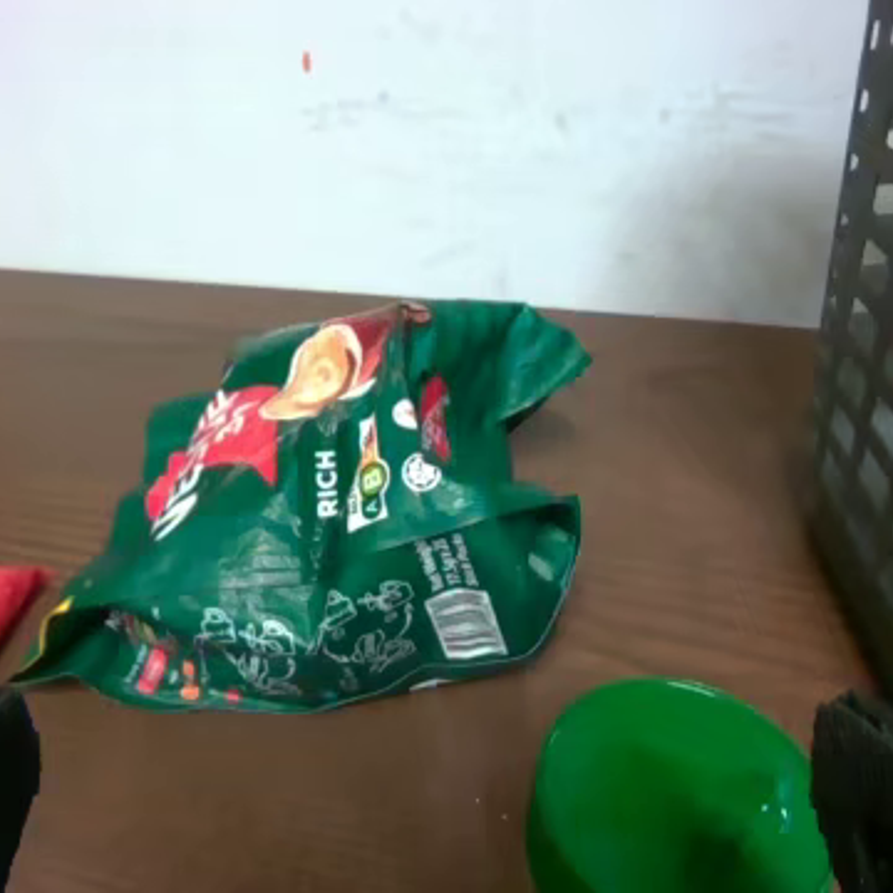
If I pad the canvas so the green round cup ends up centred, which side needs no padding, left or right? left
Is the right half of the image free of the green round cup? no
